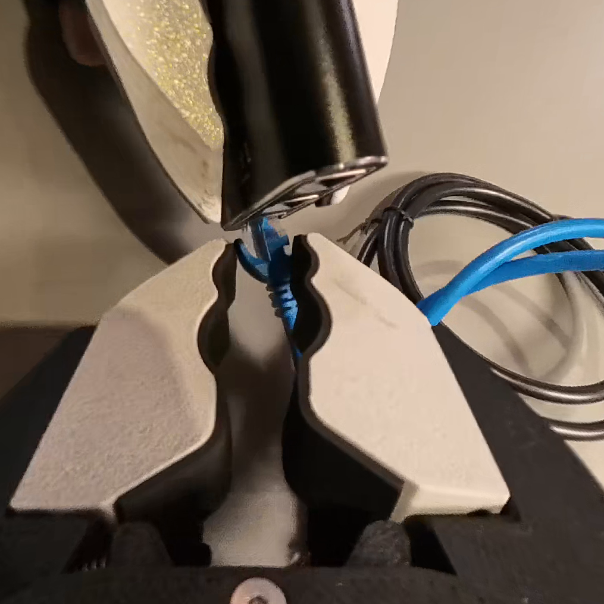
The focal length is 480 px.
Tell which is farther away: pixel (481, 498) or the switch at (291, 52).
the switch at (291, 52)

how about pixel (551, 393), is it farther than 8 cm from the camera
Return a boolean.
true

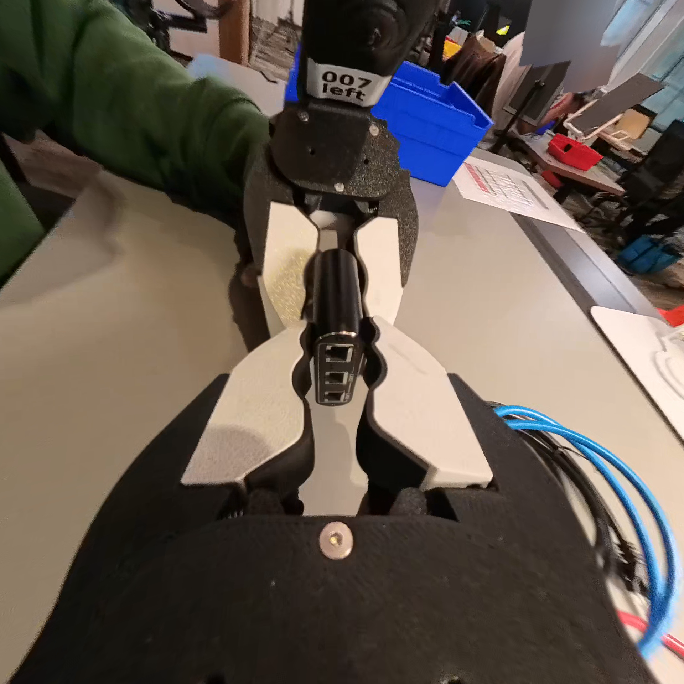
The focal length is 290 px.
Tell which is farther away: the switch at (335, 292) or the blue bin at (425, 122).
the blue bin

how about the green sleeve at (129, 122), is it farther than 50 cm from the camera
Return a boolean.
false

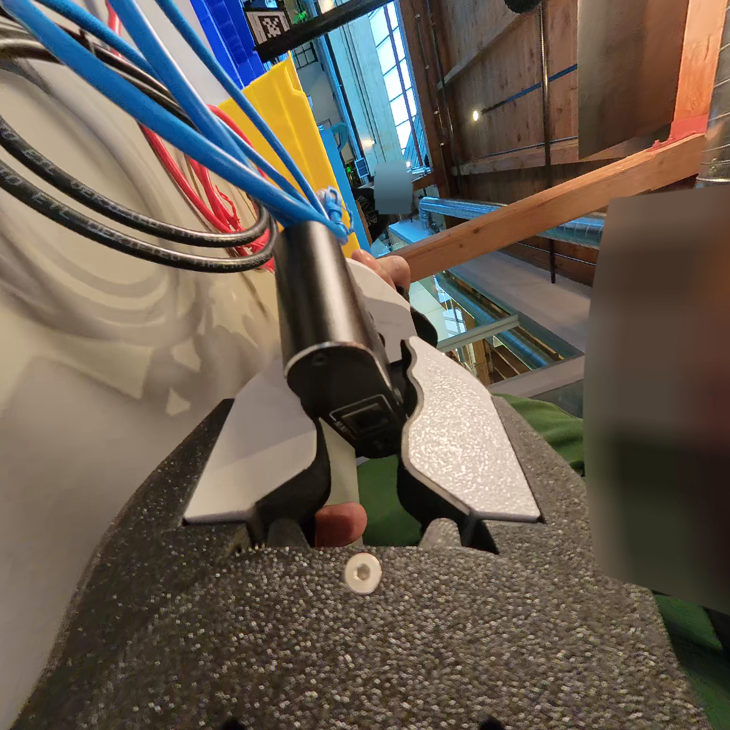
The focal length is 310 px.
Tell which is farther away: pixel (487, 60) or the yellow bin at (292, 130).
pixel (487, 60)

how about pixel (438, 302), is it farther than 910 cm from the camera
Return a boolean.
false

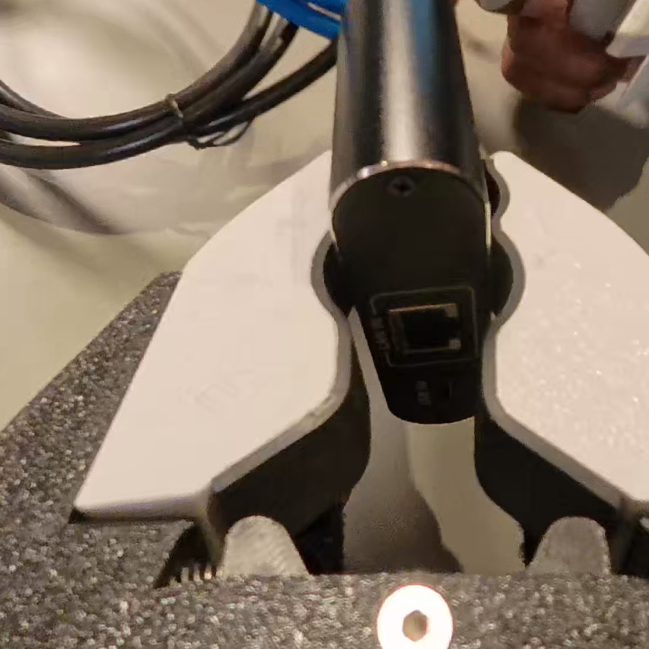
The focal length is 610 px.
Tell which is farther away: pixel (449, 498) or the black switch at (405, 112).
pixel (449, 498)

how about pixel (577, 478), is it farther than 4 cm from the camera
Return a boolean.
true

